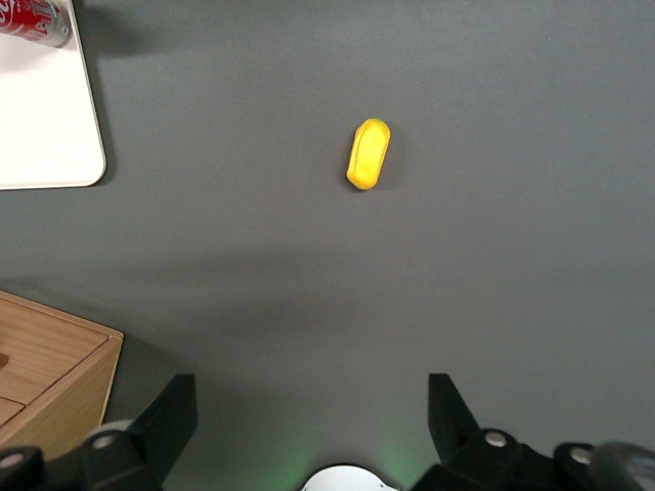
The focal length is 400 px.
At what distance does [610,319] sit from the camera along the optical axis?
0.56 m

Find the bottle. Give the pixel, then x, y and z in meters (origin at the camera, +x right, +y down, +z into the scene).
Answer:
(36,18), at (-0.309, -0.238, 0.410)

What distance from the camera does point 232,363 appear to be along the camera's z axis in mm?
587

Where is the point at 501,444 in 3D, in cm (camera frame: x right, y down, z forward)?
(4.0, 4.7, 9.2)

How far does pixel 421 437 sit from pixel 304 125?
502 mm

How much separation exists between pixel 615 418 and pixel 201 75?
77.2 cm

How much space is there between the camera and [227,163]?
1.646 feet

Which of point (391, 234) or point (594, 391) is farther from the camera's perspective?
point (594, 391)

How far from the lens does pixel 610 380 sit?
0.58 metres

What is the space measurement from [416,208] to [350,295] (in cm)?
14.9

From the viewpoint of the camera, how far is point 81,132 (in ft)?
1.61

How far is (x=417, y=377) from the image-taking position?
0.59 metres

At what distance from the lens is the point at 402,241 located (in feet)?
1.73

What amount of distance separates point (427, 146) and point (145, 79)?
0.35m

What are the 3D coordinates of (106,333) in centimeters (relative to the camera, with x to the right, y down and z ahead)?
(-32.4, 12.7, 56.3)

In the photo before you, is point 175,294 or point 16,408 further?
point 175,294

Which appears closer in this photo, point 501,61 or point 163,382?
point 501,61

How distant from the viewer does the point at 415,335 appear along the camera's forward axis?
0.57 m
